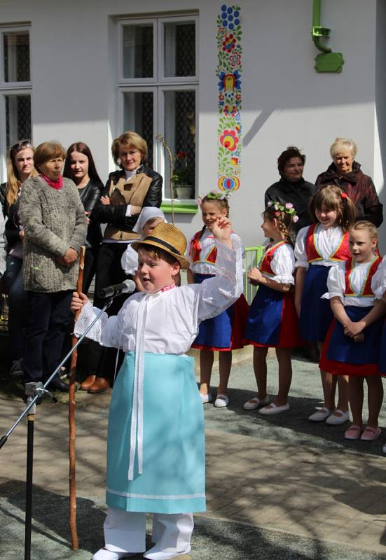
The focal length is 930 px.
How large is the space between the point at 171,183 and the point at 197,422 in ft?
24.1

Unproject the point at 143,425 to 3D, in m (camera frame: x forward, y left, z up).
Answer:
(4.54, 0.24, -0.71)

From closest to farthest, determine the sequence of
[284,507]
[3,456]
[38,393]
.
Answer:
[38,393] < [284,507] < [3,456]

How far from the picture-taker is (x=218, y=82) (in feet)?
36.4

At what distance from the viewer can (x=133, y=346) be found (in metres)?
4.65

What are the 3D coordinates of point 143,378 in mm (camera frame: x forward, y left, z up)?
(4574, 240, -482)

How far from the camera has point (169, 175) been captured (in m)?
12.0

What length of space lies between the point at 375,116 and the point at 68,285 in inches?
170

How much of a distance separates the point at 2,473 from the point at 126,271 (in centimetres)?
176

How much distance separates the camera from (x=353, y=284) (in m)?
6.62

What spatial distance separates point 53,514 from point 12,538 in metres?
0.40

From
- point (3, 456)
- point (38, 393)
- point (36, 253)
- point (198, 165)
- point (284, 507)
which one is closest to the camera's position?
point (38, 393)

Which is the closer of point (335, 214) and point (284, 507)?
point (284, 507)

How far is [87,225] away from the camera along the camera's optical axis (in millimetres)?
7781

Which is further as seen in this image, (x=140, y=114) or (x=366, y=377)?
(x=140, y=114)

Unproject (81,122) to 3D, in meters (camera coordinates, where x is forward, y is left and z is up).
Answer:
(12.02, 1.43, 2.03)

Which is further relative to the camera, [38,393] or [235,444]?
[235,444]

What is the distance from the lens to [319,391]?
8195 mm

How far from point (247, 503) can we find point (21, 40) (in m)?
8.97

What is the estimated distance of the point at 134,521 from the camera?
461 cm

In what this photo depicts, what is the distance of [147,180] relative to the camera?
7.97m

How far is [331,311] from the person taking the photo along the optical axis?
7.21 metres

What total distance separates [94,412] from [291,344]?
165cm
